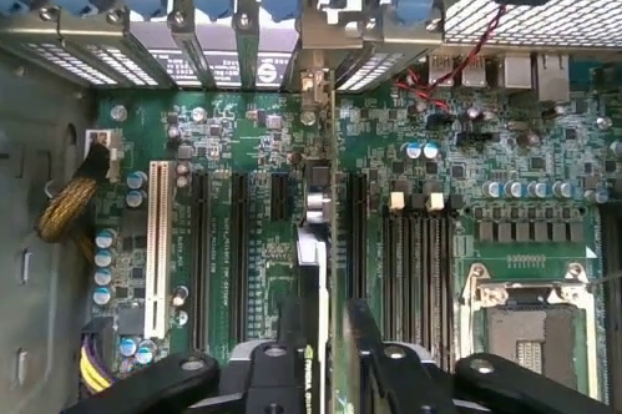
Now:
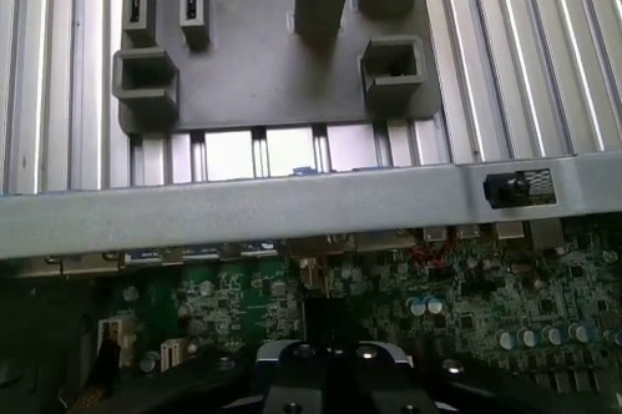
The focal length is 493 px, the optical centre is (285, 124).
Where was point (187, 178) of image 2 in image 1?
hidden
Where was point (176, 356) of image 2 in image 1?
[165, 175]
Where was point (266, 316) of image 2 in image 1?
[258, 147]
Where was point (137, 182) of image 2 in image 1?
hidden
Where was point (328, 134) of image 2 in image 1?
out of view
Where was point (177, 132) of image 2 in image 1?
out of view
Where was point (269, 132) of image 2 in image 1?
out of view
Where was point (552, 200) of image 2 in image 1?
out of view
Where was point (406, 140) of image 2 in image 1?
out of view
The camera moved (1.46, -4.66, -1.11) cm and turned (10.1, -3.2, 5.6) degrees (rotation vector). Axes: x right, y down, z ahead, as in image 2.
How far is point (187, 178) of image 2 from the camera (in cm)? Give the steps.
Match in image 1: hidden, so can't triangulate
Depth ≈ 30.8 cm
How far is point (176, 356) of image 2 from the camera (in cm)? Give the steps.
Match in image 1: (165, 175)
Lens distortion: small
Without the rotation = (165, 175) rotated by (-10.1, 3.2, -5.6) degrees = (200, 275)
Parallax in y = 275 - 356 = -81 px
Pixels from centre = 275 - 124 = 151 px
Depth = (focal length * move down - pixels from centre * move ahead) / parallax = (493 * (-4.66) - 151 * (-1.11)) / (-81) = (-2297.38 - (-167.61)) / (-81) = -2129.77 / (-81) = 26.3 cm
